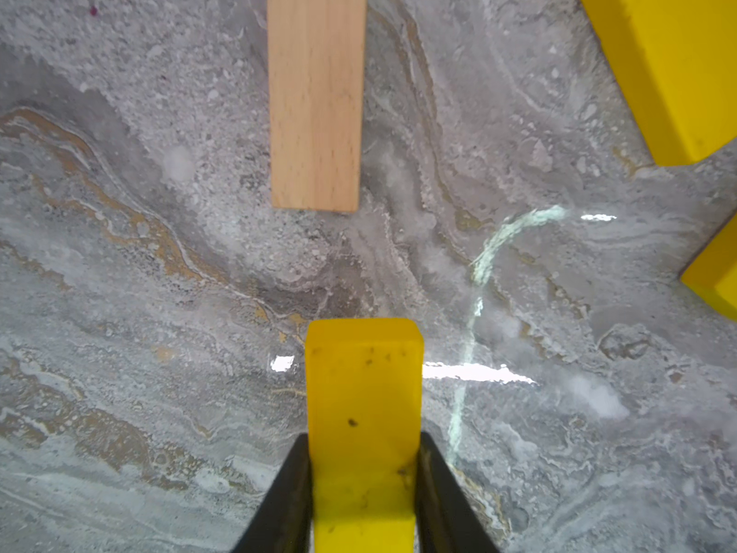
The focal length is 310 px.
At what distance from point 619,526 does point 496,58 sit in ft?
0.699

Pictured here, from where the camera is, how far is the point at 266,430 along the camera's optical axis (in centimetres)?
14.3

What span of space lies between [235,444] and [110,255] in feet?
0.308

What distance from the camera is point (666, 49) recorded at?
0.309 ft

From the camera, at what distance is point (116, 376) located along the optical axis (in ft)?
0.446

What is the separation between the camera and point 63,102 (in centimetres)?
10.8

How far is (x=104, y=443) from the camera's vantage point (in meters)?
0.145

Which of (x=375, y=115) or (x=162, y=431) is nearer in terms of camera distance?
(x=375, y=115)

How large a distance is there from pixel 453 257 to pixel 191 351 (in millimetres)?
116

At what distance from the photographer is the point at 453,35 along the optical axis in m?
0.104

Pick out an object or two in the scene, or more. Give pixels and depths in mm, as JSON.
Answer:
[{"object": "wood block", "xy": [317, 105], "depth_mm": 95}]

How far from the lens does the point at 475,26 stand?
0.104 meters

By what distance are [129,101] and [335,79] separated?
0.076 meters

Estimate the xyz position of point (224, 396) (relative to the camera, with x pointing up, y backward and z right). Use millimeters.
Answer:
(-50, -139, -65)

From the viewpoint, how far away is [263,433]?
0.471ft

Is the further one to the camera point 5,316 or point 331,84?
point 5,316

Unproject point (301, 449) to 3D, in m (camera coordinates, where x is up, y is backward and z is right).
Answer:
(-0.044, -0.085, -0.018)

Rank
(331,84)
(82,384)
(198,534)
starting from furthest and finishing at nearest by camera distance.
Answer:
(198,534) → (82,384) → (331,84)
